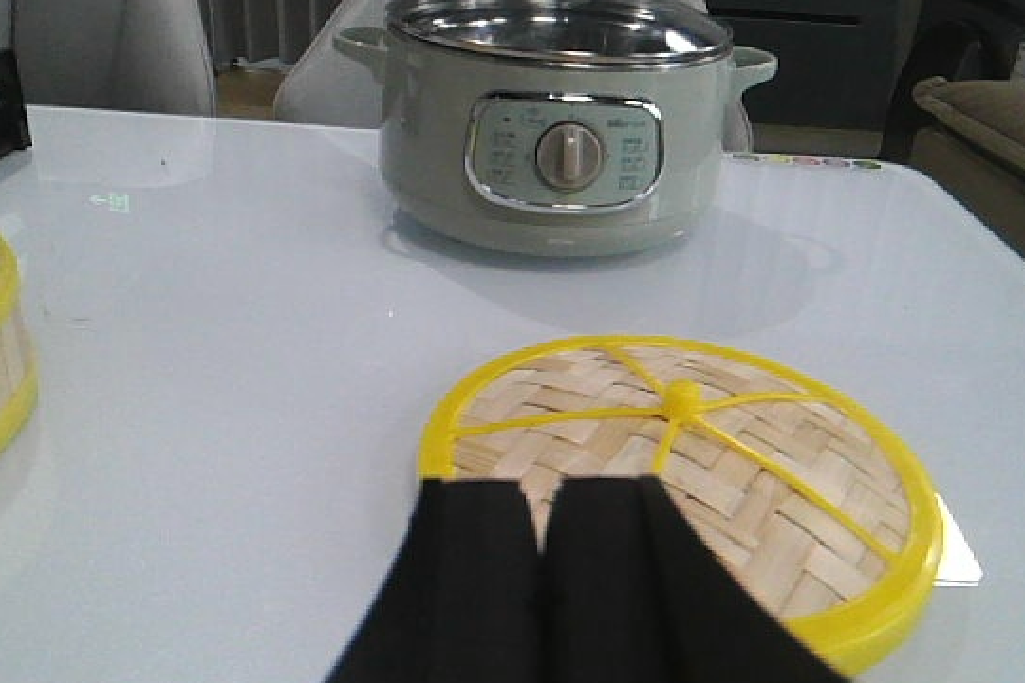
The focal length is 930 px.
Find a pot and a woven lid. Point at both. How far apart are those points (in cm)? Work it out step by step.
Pot: pixel (557, 99), depth ≈ 55.6 cm
Woven lid: pixel (805, 496), depth ≈ 37.0 cm
Offset in the image plane ≈ 21.6 cm
Depth offset = 55.6 − 37.0 = 18.6 cm
Straight-line distance = √(offset in the image plane² + depth offset²) = √(21.6² + 18.6²) = 28.5 cm
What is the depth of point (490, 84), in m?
0.56
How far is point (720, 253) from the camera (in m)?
0.67
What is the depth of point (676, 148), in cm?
59.9
